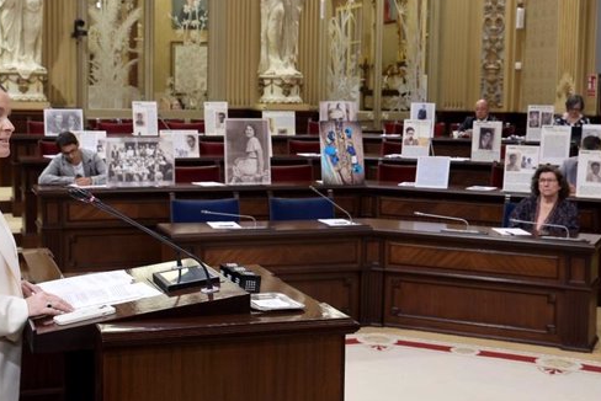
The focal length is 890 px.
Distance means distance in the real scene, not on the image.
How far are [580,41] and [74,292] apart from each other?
1018 centimetres

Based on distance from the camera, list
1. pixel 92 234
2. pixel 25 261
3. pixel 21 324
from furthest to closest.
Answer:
pixel 92 234 → pixel 25 261 → pixel 21 324

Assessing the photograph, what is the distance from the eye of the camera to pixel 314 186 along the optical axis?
6965 millimetres

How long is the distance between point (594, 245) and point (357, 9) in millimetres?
8382

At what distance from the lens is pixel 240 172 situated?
6947mm

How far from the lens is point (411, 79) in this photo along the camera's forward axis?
536 inches

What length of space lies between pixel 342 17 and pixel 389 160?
5.33 meters

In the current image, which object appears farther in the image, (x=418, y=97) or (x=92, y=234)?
(x=418, y=97)

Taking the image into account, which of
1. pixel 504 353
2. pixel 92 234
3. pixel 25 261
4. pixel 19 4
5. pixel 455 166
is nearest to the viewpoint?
pixel 25 261

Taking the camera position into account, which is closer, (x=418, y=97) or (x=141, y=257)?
(x=141, y=257)

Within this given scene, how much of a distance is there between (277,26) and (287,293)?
928 centimetres

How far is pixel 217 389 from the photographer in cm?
243

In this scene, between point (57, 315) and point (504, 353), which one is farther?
point (504, 353)

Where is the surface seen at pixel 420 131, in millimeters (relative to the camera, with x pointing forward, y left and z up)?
(8912, -1192, 693)

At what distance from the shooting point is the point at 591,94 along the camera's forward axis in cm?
1133

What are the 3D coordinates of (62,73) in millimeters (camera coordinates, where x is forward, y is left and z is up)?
(11327, 3080, 1649)

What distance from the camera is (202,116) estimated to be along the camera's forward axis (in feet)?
40.8

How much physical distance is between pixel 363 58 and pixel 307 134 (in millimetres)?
2552

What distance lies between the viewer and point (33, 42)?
10.6 m

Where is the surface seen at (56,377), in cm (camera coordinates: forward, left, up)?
(319, 89, -64)

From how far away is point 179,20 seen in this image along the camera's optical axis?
12257 mm

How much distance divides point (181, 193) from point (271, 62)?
5457 mm

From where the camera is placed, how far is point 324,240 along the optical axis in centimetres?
583
